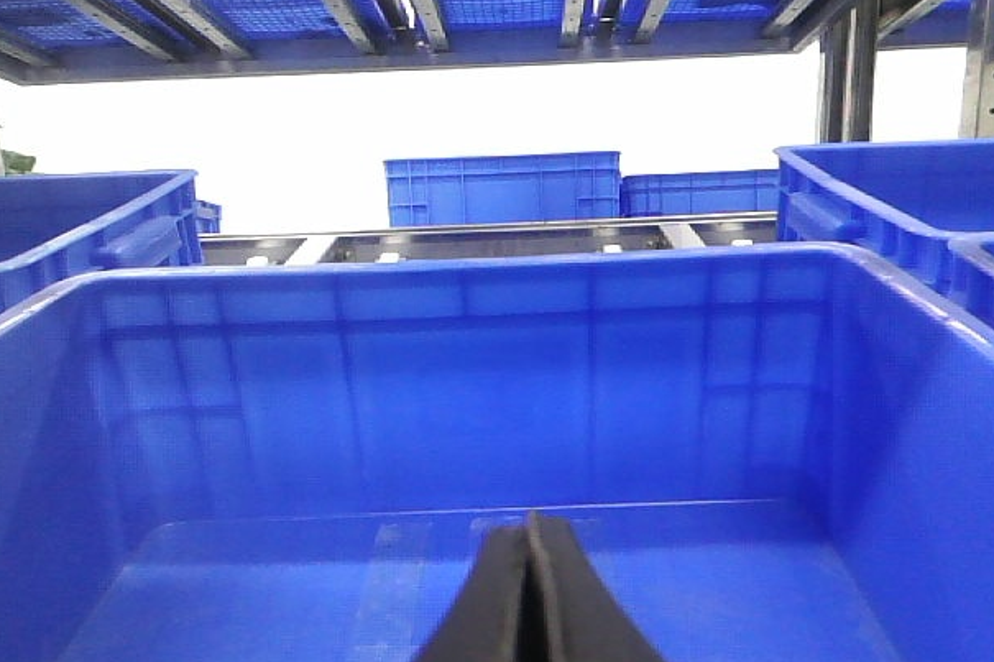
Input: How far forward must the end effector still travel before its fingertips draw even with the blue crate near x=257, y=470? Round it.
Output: 13 in
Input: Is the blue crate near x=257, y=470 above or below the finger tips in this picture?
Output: above
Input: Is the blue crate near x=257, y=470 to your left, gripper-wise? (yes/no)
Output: yes
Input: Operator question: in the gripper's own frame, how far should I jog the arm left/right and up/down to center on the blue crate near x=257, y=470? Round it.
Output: 6 in left, 6 in down
